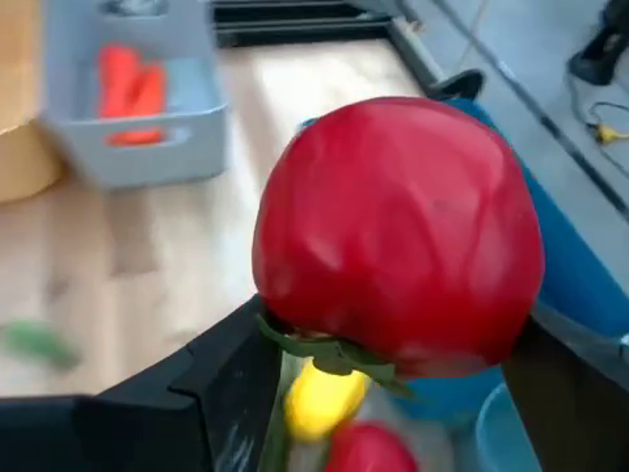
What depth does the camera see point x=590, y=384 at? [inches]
About 2.6 inches.
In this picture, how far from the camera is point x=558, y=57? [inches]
It's roughly 92.8 inches from the lens.
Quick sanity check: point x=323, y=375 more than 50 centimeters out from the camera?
no
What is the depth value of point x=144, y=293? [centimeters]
I'd say 33.8 centimeters.
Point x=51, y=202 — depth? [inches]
14.9 inches.
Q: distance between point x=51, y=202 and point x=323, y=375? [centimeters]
My estimate is 27.6 centimeters.
